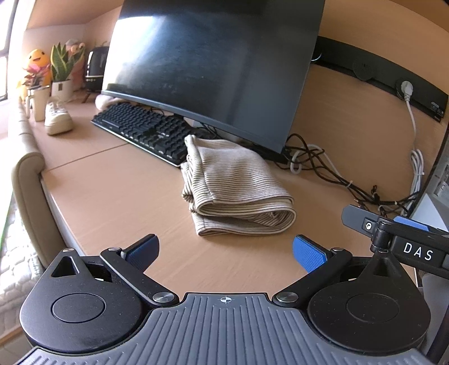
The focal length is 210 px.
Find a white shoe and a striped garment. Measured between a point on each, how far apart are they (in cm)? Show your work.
White shoe: at (57, 118), depth ≈ 50.3 cm
Striped garment: at (236, 188), depth ≈ 31.6 cm
Difference in the image plane ≈ 58.3 cm
Depth difference = 50.3 − 31.6 = 18.7 cm
Total distance = √(difference in the image plane² + depth difference²) = √(58.3² + 18.7²) = 61.2 cm
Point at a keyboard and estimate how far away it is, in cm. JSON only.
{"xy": [143, 130], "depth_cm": 52.6}
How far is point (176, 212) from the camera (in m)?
0.342
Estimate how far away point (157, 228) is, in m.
0.306
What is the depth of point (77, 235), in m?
0.258
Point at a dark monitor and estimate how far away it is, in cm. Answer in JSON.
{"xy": [213, 67], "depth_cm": 41.8}
